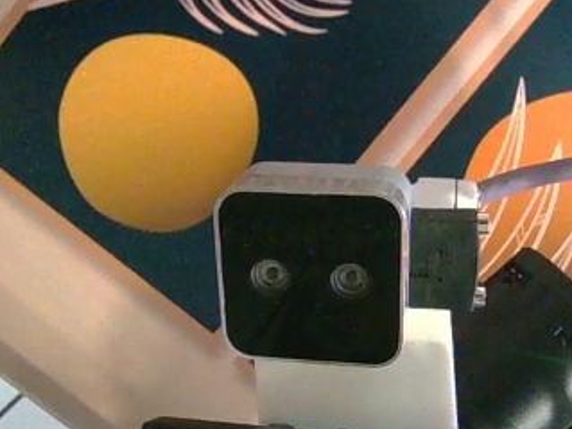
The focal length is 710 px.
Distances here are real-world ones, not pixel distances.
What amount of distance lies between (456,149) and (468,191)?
49.0cm

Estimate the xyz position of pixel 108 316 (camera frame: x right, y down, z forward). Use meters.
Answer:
(-0.163, 0.095, 0.671)

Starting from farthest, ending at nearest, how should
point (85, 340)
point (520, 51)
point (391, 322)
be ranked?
point (85, 340) → point (520, 51) → point (391, 322)

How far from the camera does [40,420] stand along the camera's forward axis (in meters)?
0.574

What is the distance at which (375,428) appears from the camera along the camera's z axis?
17.6 centimetres

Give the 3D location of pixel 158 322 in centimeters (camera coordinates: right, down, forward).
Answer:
(-11.7, 10.0, 67.1)

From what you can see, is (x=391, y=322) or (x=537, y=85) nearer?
(x=391, y=322)

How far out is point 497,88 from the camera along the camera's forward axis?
633 millimetres

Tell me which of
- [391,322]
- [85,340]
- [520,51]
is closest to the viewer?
[391,322]

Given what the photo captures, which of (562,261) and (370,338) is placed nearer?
(370,338)

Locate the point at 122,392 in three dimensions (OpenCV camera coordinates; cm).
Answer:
(-15.2, 16.7, 68.0)

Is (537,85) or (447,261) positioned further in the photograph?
(537,85)

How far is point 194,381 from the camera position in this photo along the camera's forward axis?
2.221 ft

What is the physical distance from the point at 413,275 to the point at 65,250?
55.3 cm

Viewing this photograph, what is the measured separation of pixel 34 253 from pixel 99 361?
0.116 m

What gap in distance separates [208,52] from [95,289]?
0.787 ft

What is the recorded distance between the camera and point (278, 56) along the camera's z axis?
0.637m

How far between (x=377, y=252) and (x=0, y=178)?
57.8 cm

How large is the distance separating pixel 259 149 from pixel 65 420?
0.927ft

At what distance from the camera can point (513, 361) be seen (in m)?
0.230

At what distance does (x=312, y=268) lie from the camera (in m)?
0.156

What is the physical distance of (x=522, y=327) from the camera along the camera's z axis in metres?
0.233

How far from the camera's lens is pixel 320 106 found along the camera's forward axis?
642mm
